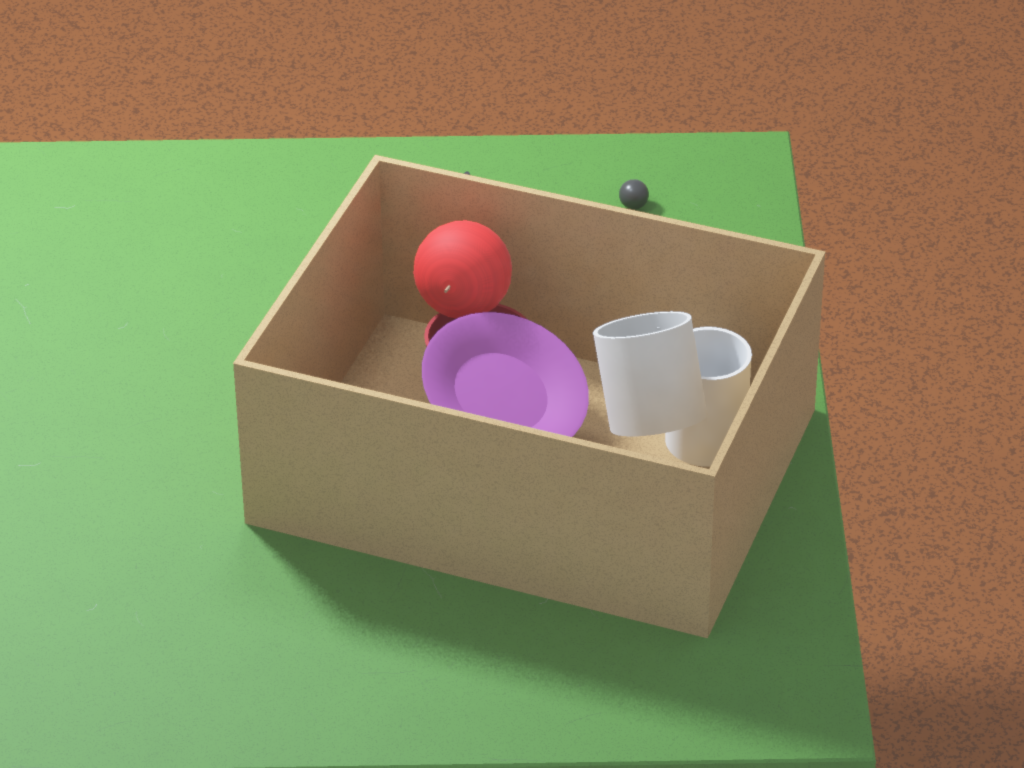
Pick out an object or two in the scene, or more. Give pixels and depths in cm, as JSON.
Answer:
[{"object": "plate", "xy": [506, 373], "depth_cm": 287.0}]

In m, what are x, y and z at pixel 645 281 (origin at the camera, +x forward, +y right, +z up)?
(2.933, 0.113, 0.087)

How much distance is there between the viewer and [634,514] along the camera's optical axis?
8.830 ft

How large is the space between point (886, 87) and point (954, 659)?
3.435ft

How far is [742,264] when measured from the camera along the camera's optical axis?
2.885 metres

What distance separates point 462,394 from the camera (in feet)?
9.336

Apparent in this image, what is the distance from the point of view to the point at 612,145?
3263 mm

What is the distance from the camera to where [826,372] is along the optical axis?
398.0cm

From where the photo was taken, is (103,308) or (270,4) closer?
(103,308)

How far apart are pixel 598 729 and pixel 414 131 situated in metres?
1.793

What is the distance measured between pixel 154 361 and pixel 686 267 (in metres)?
0.477

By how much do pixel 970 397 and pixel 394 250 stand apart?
1130 mm

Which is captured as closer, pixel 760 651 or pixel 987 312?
pixel 760 651

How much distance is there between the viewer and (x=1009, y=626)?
3653mm

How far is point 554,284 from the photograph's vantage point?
9.748ft

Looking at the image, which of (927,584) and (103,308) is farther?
(927,584)

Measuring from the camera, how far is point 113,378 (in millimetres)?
2999

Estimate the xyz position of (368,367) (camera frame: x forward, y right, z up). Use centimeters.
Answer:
(300.4, -12.4, 1.4)
